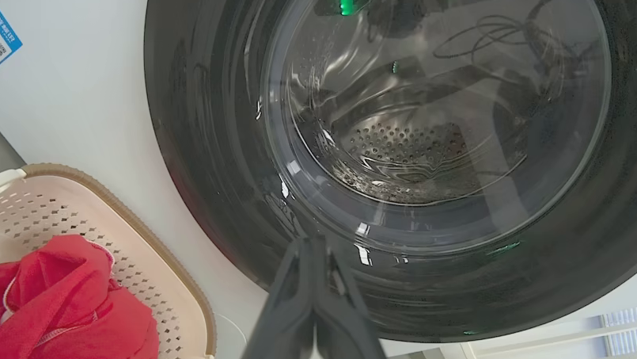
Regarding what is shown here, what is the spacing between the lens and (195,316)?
18.29 inches

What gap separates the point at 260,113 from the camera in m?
0.359

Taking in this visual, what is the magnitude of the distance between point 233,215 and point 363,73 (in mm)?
183

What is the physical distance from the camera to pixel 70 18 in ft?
1.125

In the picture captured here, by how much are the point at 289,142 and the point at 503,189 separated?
21.3cm

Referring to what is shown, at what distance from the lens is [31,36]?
35.9 centimetres

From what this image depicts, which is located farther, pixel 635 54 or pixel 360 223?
pixel 360 223

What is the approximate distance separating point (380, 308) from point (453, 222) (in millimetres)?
115

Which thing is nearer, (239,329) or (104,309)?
(104,309)

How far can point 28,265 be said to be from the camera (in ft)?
1.158

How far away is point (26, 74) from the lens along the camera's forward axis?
382 millimetres

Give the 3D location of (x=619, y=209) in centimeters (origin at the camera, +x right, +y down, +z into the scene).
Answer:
(25.1, 2.5, 31.5)

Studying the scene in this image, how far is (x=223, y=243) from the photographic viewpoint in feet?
1.308

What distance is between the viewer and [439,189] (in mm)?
394

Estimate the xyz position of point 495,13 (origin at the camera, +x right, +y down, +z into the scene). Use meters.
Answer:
(0.142, -0.134, 0.307)

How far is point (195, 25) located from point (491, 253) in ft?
1.073
